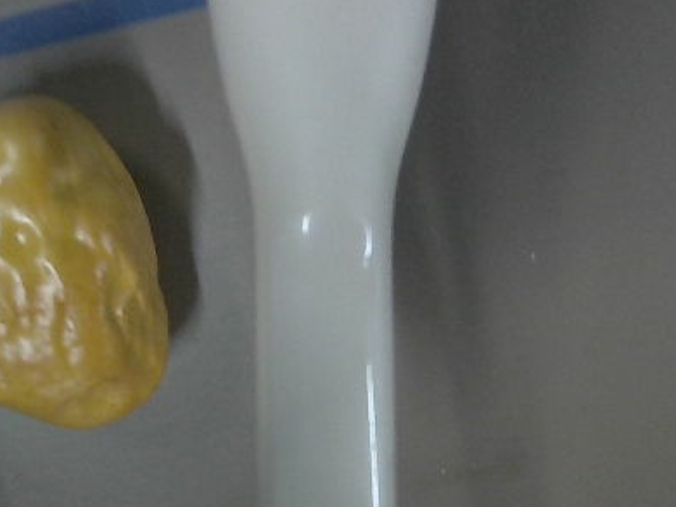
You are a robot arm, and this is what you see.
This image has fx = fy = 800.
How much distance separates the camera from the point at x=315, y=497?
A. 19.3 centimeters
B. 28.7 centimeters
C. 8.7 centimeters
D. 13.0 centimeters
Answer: D
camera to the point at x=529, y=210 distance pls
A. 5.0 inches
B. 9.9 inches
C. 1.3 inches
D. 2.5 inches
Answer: B
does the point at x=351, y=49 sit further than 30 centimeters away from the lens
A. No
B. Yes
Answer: A
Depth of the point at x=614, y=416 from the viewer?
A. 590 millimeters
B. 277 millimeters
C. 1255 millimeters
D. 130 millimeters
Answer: B
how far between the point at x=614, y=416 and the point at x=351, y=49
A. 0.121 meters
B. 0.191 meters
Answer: B
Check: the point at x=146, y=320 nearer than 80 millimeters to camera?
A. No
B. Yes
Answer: A
